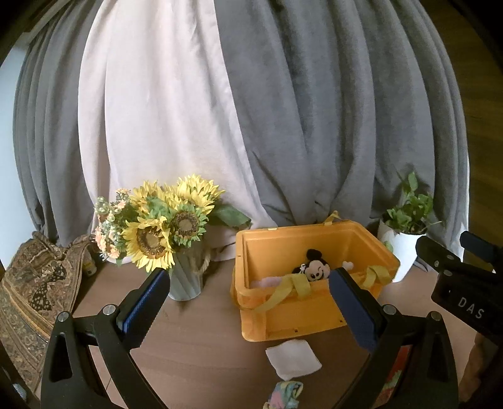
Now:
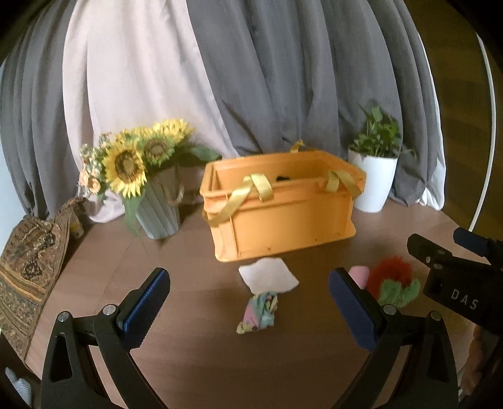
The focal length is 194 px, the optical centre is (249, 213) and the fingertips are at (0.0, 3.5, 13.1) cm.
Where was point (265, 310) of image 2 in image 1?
[292, 397]
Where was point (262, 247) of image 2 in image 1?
[289, 329]
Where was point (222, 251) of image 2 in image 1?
[250, 332]
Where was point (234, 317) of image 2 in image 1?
[259, 396]
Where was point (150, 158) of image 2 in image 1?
[178, 237]
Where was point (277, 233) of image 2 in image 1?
[305, 318]
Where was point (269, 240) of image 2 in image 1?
[297, 323]
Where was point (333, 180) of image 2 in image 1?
[370, 276]
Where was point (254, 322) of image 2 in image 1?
[280, 405]
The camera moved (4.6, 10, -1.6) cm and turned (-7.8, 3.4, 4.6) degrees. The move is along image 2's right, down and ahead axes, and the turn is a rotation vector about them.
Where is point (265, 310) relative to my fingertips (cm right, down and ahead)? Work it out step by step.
Match in image 1: (292, 397)
Lens distortion: too large to triangulate
Depth ≈ 21.9 cm
Right of the camera ≈ 2.1 cm
Down from the camera ≈ 12.0 cm
Offset = (right, down, depth) - fingertips = (2.1, 12.0, 21.9) - (0.0, 3.5, 13.1) = (2.1, 8.5, 8.8) cm
Between the fingers? no
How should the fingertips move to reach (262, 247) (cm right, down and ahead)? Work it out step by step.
Match in image 1: (289, 329)
Lens distortion: too large to triangulate
Depth ≈ 35.0 cm
Right of the camera = (x - centre x) * depth / focal length = (262 - 249) * 35.0 / 194 = 2.3 cm
Down from the camera = (y - centre y) * depth / focal length = (247 - 213) * 35.0 / 194 = 6.1 cm
Offset = (right, down, depth) - fingertips = (2.3, 6.1, 35.0) - (0.0, 3.5, 13.1) = (2.3, 2.6, 21.9) cm
Between the fingers? no
